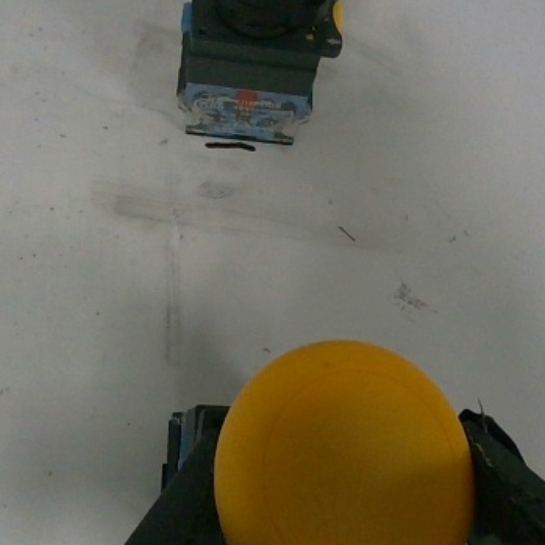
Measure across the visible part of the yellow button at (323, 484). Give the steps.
Actual size ≈ 3.5 cm
Endpoints: (216, 484), (472, 484)
Size in pixels = 472 − 216 = 256 px
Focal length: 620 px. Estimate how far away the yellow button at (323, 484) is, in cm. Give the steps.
Depth = focal length × actual size / size in pixels = 620 × 3.5 / 256 = 8.5 cm
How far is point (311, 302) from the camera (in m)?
0.174
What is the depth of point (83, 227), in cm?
17.1
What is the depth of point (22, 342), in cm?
16.0
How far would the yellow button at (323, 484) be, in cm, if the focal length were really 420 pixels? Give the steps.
Depth = focal length × actual size / size in pixels = 420 × 3.5 / 256 = 5.7 cm
